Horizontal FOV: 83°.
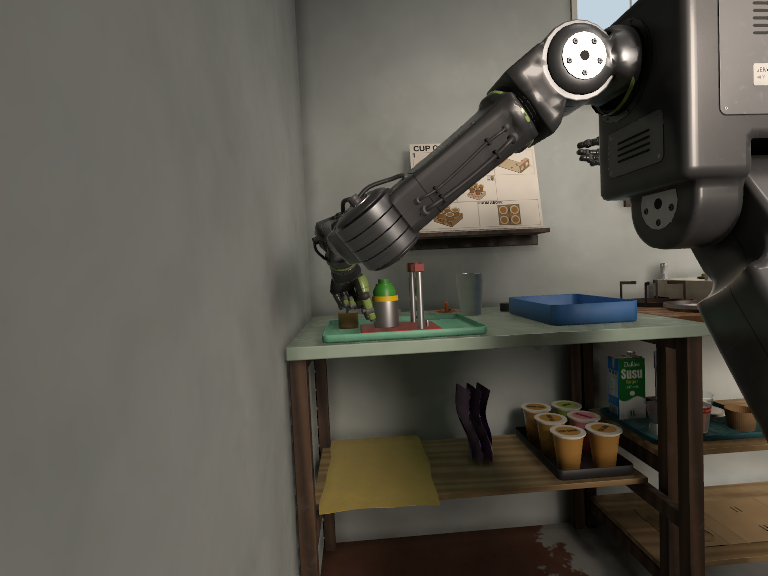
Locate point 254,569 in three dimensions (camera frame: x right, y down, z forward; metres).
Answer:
(-0.175, 0.380, 0.590)

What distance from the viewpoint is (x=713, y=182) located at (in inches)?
19.46

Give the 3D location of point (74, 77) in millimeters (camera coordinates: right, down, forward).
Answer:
(-177, -121, 251)

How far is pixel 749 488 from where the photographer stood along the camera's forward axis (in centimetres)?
154.0

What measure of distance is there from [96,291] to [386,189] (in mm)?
379

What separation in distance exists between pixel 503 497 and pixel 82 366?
161.6 cm

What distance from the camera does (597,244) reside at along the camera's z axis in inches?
61.14

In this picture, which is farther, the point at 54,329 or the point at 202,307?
the point at 202,307

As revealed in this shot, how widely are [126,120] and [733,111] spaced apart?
59.7 cm

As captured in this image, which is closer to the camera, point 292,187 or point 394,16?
point 292,187

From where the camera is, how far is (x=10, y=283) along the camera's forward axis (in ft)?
0.646

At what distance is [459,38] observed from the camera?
1.490 m

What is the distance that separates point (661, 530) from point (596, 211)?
3.257ft

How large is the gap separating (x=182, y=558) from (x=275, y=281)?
1.783ft

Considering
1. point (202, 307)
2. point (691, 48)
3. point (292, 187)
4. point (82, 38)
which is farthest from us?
point (292, 187)

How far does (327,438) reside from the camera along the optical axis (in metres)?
1.472

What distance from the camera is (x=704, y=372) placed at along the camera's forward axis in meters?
1.600

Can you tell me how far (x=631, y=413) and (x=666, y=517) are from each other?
0.372 m

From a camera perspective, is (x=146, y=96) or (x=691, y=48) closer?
(x=146, y=96)

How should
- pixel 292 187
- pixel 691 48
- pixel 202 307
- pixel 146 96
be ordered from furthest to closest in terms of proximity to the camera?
1. pixel 292 187
2. pixel 691 48
3. pixel 202 307
4. pixel 146 96

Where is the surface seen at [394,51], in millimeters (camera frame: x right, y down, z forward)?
(35, -799, 1477)

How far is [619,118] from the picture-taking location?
1.919 ft

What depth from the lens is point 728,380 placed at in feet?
5.275
